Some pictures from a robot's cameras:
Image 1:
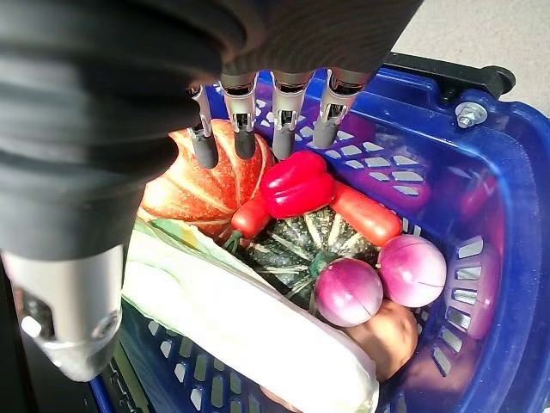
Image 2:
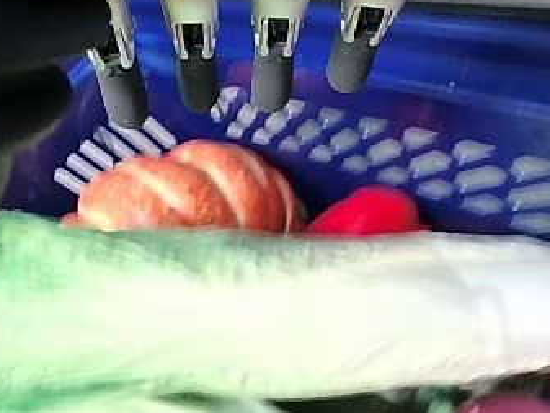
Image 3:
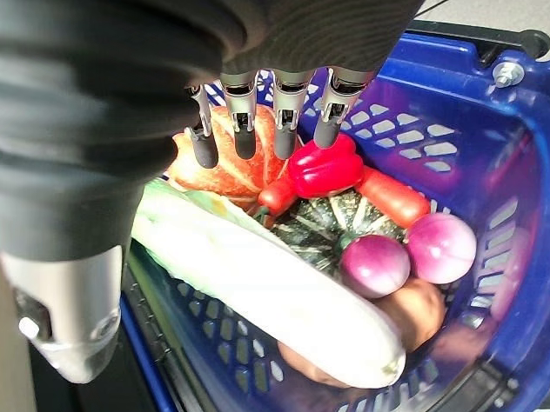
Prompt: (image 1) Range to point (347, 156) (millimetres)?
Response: ~285 millimeters.

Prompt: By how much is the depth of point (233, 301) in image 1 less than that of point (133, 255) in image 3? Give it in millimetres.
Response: 46 millimeters.

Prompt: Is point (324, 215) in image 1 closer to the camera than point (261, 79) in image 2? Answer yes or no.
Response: No.

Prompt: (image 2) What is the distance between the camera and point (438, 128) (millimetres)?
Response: ~272 millimeters.

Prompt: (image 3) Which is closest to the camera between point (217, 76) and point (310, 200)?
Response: Point (217, 76).

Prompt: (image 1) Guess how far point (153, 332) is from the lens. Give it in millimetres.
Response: ~279 millimeters.

